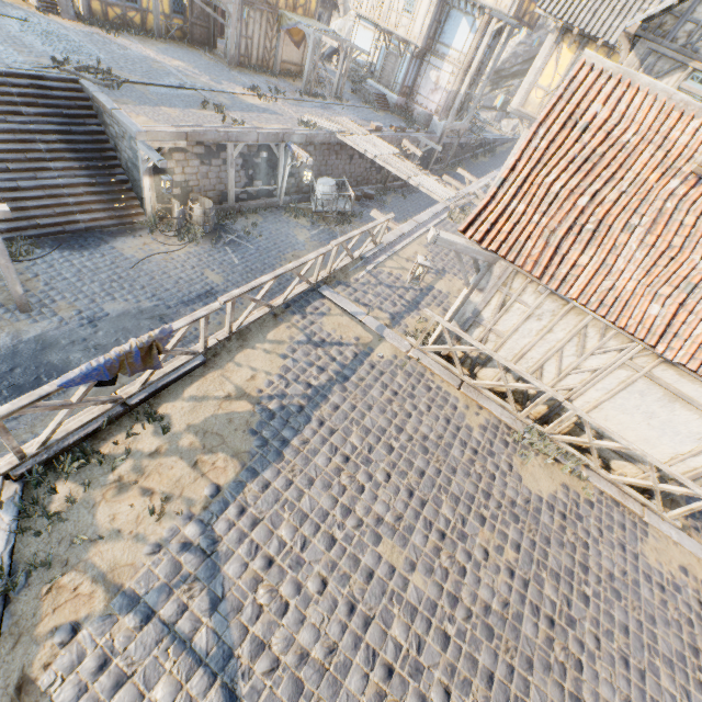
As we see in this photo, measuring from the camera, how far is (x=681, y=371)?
20.5 ft

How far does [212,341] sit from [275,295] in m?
7.05

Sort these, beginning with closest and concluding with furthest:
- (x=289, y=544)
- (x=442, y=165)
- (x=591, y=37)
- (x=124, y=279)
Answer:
(x=289, y=544)
(x=124, y=279)
(x=591, y=37)
(x=442, y=165)

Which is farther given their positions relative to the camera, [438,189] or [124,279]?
[438,189]

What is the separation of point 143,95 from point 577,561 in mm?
19980

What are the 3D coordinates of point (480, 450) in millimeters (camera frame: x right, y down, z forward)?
(2699, 2061, 7289)

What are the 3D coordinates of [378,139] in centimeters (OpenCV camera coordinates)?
(153, -1156, 1922)

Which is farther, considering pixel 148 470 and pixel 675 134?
pixel 675 134

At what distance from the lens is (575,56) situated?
45.9 feet

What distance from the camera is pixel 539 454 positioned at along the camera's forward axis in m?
7.73

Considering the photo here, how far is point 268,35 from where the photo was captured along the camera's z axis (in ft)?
68.7

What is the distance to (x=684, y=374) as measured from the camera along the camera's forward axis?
626 centimetres

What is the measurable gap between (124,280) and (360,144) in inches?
502

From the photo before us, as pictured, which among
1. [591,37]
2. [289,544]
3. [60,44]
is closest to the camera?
[289,544]

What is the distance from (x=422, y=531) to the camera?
576cm

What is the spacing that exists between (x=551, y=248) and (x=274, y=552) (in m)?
6.97

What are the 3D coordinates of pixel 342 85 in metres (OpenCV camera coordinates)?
(-0.53, -17.13, 22.61)

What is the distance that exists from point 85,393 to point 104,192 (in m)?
11.9

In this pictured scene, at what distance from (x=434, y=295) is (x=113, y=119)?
12960 mm

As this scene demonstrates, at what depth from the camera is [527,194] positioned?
6.83 metres

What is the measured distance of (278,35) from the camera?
2117cm

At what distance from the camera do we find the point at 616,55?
13414mm

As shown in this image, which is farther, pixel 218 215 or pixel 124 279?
pixel 218 215
